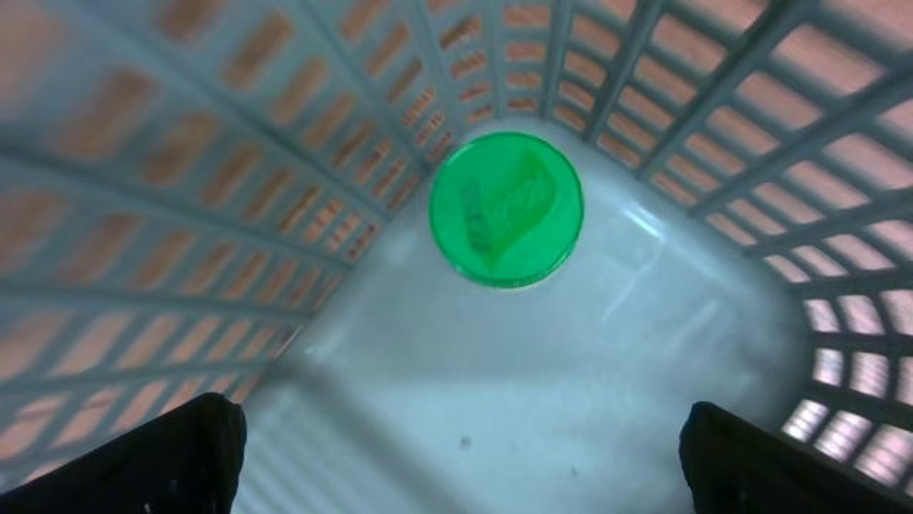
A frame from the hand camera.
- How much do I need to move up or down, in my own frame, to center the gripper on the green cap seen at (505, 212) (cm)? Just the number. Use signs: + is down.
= -0.4
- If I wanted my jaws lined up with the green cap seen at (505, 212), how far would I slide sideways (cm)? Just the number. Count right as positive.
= 2.1
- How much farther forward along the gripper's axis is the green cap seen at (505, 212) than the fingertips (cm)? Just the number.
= 11.4
